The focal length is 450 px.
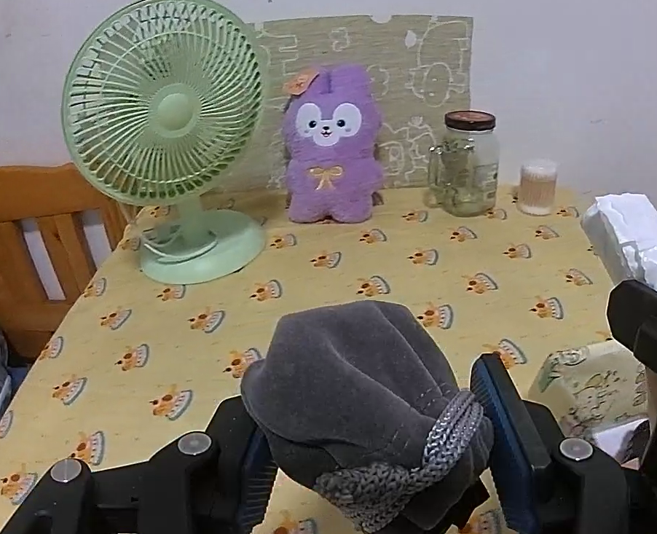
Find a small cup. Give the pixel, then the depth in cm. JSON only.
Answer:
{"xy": [537, 187], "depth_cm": 58.3}

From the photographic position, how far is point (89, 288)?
1.709 ft

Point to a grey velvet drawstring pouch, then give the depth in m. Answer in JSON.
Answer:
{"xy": [358, 404], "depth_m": 0.082}

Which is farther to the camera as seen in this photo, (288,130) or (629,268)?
(288,130)

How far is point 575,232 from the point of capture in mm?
545

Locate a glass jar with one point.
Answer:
(467, 165)

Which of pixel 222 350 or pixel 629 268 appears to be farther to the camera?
pixel 222 350

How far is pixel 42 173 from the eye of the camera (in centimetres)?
66.8

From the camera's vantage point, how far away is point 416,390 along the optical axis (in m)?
0.093

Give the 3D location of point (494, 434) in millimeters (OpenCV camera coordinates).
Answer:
(35, 37, 89)

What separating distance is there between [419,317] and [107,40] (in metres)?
0.398

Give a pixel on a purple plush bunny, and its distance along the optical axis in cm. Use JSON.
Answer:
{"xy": [333, 154], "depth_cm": 58.2}

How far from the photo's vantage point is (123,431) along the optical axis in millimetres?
330

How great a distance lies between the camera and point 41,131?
2.153 feet

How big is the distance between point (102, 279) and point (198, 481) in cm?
53.7

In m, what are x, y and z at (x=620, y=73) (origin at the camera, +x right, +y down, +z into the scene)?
(0.487, -0.328, 0.590)

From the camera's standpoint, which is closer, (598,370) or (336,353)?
(336,353)

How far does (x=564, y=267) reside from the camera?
47.8cm

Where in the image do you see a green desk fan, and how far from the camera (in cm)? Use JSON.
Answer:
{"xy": [165, 142], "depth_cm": 39.4}

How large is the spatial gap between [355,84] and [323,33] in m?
0.096

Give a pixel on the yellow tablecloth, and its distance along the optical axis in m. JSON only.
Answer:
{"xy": [347, 274], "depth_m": 0.510}

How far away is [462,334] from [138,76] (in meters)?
0.386

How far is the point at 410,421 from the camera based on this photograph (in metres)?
0.083
